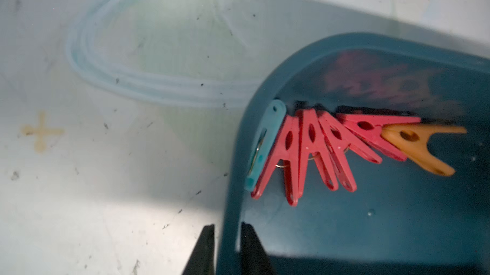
If you flipped this picture across its horizontal axis, on which side of the red clothespin @ (284,150) would the orange clothespin @ (408,137) be: left or right?
Answer:
right
Suppose the orange clothespin @ (408,137) moved straight down the image without any sideways drift. Would it end up in the left half of the frame?
Answer:
no
